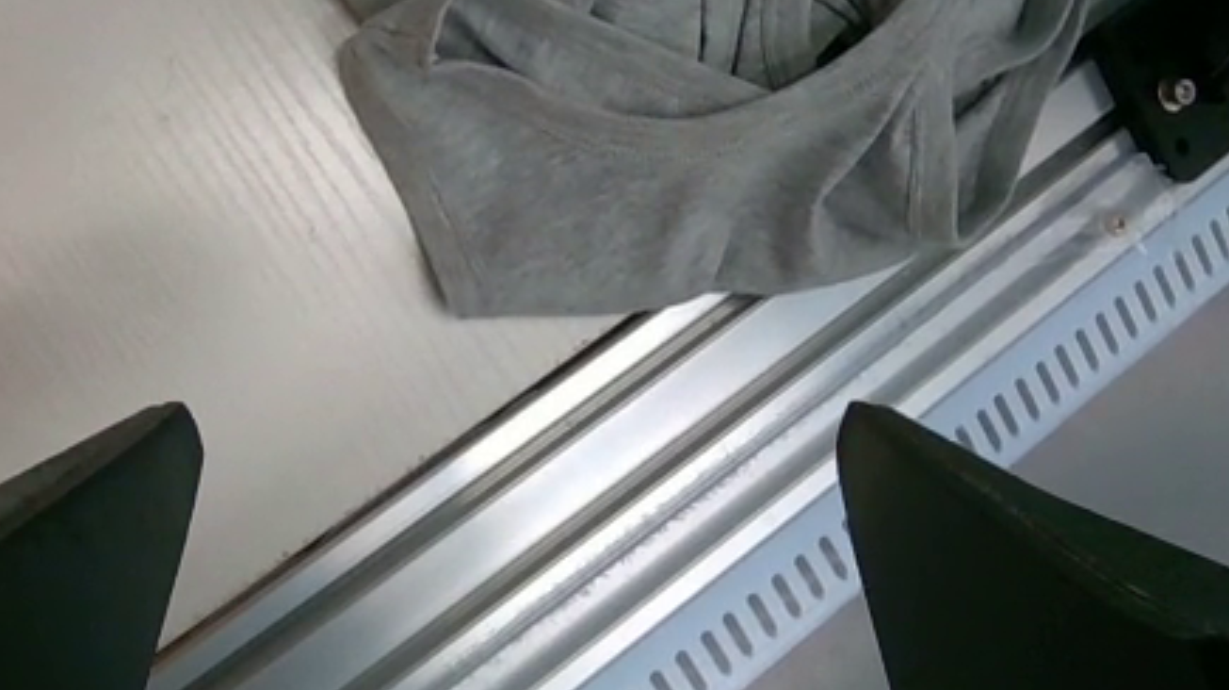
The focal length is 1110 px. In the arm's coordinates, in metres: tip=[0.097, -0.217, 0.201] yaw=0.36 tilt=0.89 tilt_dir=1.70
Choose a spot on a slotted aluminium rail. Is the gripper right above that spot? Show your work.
Slotted aluminium rail: at (750, 513)
Going straight down, the gripper lands at: (344, 340)
Gap right in the picture ≈ 0.138 m
Gap up in the picture ≈ -0.062 m
Picture right, in the arm's axes = (cos(yaw), sin(yaw)) = (cos(0.36), sin(0.36)) = (0.936, 0.352)
Picture up, in the arm's axes = (-sin(yaw), cos(yaw)) = (-0.352, 0.936)
Move = gap right * picture right + gap up * picture up = 0.138 * (0.936, 0.352) + (-0.062) * (-0.352, 0.936) = (0.151, -0.009) m
Goal = tip + move = (0.097, -0.217) + (0.151, -0.009) = (0.248, -0.226) m
Length of the move = sqrt(0.151^2 + (-0.009)^2) = 0.151 m
Lined up (within 0.02 m)? 0.151 >= 0.02, so no
